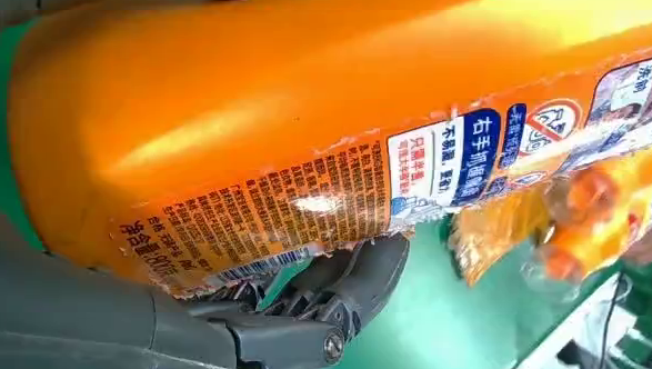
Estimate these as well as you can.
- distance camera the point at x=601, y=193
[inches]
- 16.5 in.
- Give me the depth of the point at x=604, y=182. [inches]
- 16.3 in.
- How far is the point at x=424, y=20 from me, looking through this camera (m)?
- 0.096 m.
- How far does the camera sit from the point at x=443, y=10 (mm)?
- 96 mm.
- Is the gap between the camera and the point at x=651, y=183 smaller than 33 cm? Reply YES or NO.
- NO.
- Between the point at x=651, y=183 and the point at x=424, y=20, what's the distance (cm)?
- 44.5 cm.
